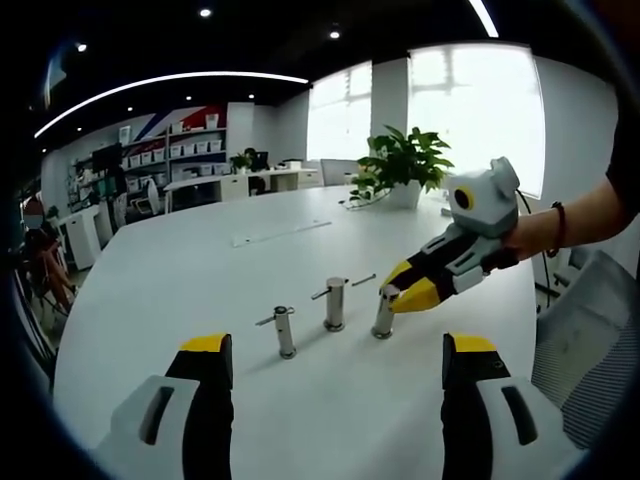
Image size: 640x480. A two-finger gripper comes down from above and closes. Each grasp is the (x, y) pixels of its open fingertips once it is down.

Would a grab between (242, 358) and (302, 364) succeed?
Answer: No

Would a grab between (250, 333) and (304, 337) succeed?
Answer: Yes

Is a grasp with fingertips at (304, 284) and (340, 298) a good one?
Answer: No

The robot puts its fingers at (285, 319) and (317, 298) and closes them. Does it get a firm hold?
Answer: No

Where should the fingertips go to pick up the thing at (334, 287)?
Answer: [[320, 316], [346, 295]]

